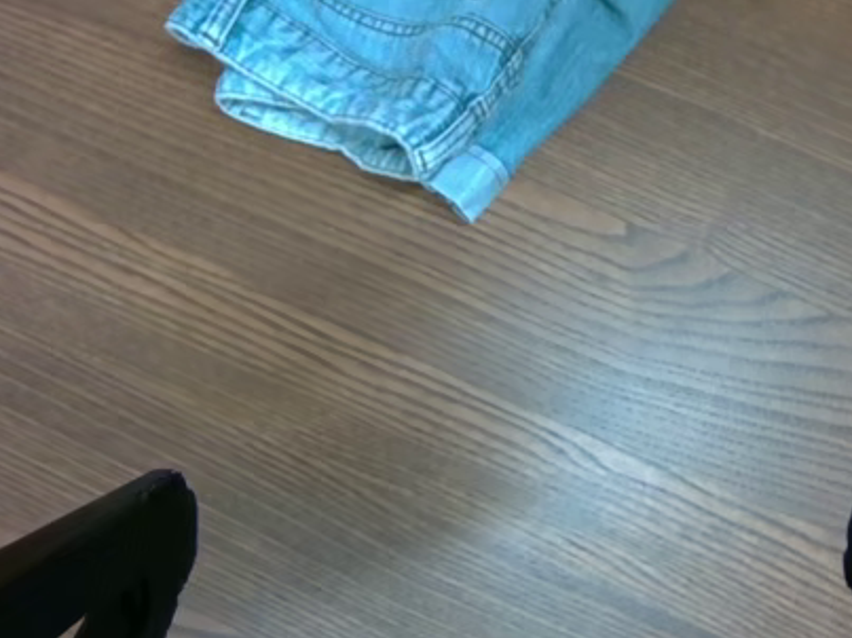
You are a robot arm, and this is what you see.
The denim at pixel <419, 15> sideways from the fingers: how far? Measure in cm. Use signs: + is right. -5.9
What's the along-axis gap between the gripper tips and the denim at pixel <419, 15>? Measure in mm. 332
